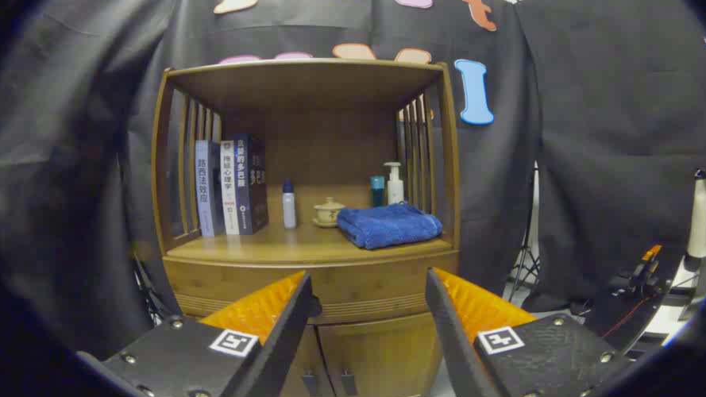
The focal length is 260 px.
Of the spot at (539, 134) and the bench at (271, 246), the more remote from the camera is the spot at (539, 134).
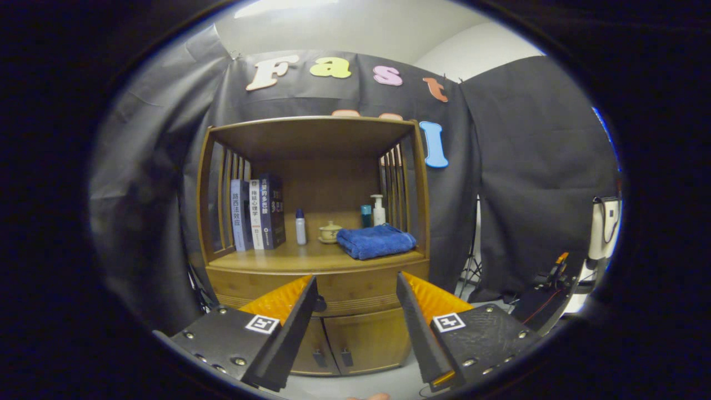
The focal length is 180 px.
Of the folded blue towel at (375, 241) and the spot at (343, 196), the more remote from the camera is the spot at (343, 196).
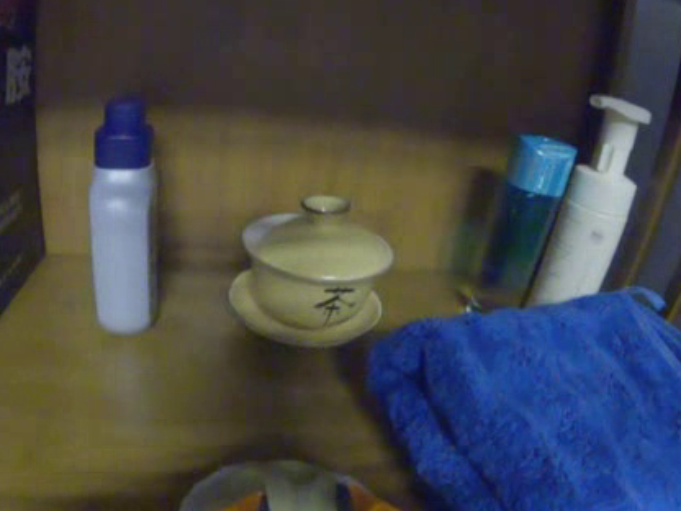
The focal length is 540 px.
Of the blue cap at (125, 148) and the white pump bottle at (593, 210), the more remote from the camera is the white pump bottle.
